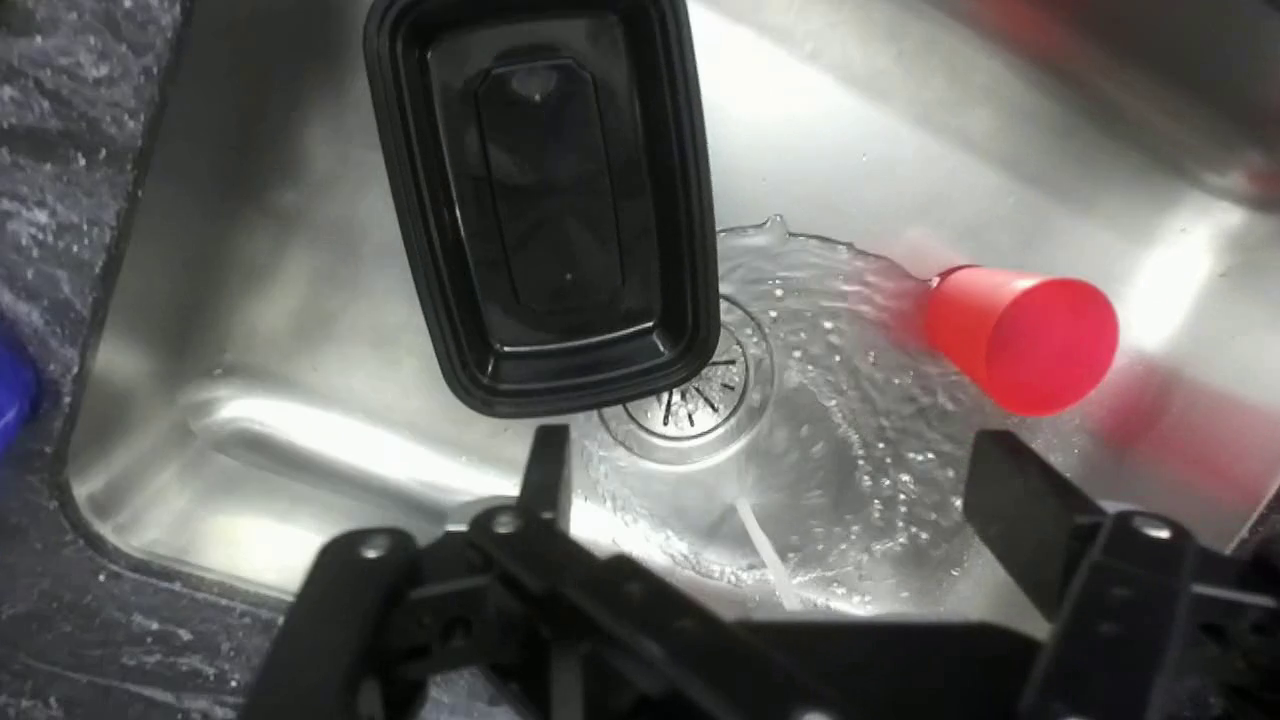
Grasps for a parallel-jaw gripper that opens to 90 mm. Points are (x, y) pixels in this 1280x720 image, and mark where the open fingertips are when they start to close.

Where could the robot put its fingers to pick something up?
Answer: [[974, 401], [1061, 260]]

